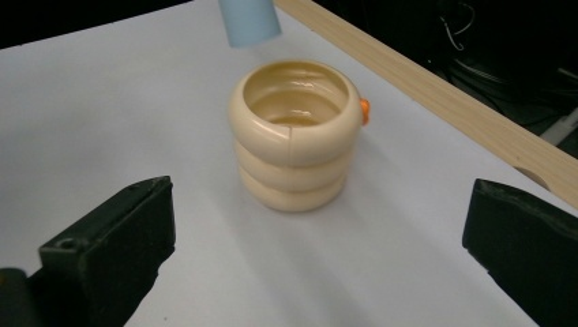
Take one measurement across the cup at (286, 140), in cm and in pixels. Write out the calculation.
Real size ≈ 12.6 cm
Opposite edges: (264, 203), (316, 62)
Size in pixels = √((316 - 264)² + (203 - 62)²) = 150 px
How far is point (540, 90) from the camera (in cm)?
113.5
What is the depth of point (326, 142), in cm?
19.8
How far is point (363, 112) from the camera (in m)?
0.218
